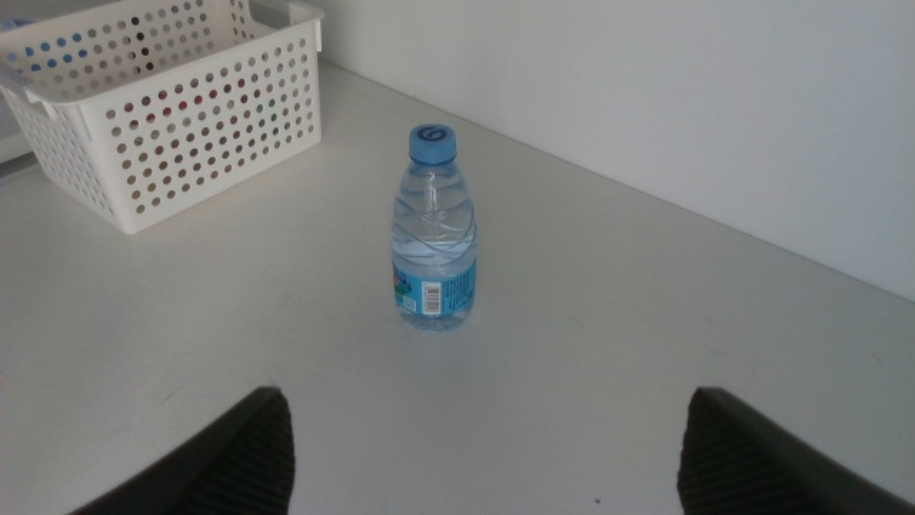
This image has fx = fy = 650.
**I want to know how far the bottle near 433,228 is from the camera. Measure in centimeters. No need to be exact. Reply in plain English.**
The bottle near 433,228 is at a depth of 45 centimeters.

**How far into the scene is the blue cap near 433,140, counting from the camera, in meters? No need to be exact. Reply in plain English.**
The camera is separated from the blue cap near 433,140 by 0.43 meters.

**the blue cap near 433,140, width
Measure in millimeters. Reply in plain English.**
The width of the blue cap near 433,140 is 30 millimeters.

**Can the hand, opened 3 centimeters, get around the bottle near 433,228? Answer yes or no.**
no

